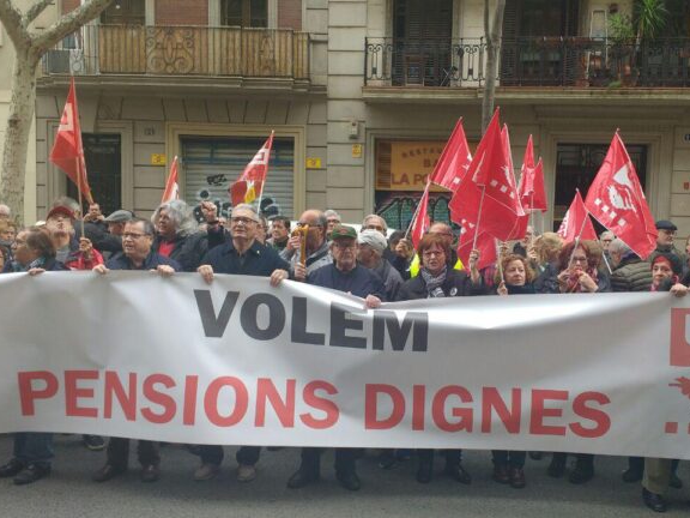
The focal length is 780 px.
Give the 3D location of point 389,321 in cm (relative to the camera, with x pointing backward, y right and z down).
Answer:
(-502, 29, 40)

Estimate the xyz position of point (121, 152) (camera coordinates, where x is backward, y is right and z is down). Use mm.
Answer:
(-16936, -4767, -2264)

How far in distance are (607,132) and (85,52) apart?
35.9 feet

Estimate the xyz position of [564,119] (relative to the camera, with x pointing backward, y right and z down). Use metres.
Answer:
(-16.21, 4.58, -2.91)

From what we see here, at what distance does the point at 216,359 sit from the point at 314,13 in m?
12.9

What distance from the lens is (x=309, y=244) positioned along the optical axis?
22.4 ft

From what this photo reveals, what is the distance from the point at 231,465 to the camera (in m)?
5.79

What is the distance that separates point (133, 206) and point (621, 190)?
1240cm

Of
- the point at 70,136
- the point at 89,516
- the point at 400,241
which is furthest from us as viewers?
the point at 400,241

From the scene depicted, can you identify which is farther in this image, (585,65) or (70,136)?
(585,65)

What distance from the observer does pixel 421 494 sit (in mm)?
5201

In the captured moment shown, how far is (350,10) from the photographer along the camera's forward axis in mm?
16396

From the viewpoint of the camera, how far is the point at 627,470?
561cm

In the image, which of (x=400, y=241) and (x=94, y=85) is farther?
(x=94, y=85)

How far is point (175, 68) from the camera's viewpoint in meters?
16.1

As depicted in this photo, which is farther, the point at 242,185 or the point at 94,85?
the point at 94,85

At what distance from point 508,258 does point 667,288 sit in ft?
3.67

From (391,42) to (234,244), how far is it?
1178cm

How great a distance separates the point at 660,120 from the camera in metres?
16.0

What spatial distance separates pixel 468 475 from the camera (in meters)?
5.53

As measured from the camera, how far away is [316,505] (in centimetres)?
498

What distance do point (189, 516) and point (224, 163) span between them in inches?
510

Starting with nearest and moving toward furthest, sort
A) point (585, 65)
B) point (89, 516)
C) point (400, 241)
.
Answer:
point (89, 516) < point (400, 241) < point (585, 65)
